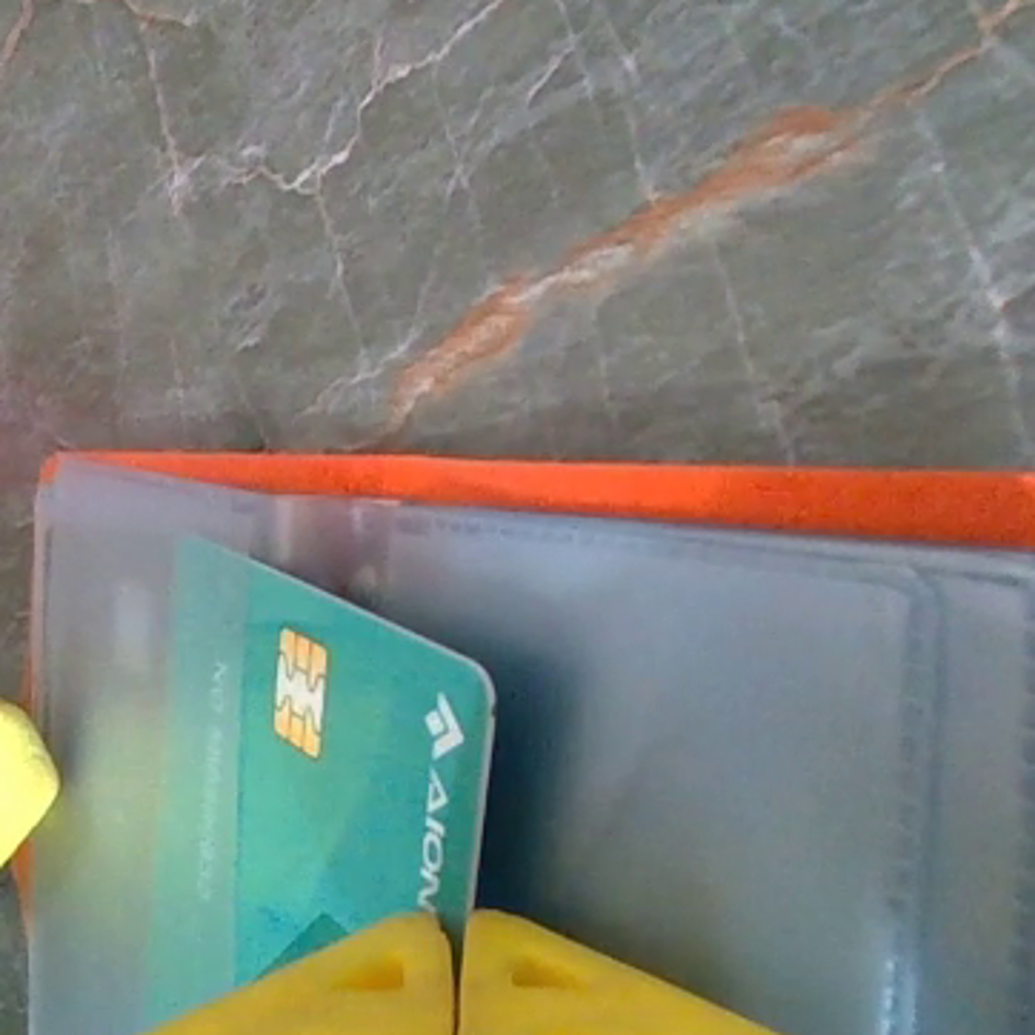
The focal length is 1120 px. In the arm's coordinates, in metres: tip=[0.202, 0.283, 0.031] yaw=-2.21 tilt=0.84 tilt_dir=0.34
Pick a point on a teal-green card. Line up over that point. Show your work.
Teal-green card: at (327, 741)
Where the gripper would land: (584, 924)
Error right in the image ≈ -0.018 m
Error up in the image ≈ 0.017 m
Image right, in the arm's axes = (cos(yaw), sin(yaw)) = (cos(-2.21), sin(-2.21)) = (-0.597, -0.803)
Image up, in the arm's axes = (-sin(yaw), cos(yaw)) = (0.803, -0.597)
Move = error right × image right + error up × image up = -0.018 × (-0.597, -0.803) + 0.017 × (0.803, -0.597) = (0.024, 0.004) m
New position = tip + move = (0.202, 0.283) + (0.024, 0.004) = (0.226, 0.287) m
Length of the move = √(0.024² + 0.004²) = 0.024 m
Lined up before the move (within 0.02 m)? 0.024 ≥ 0.02, so no
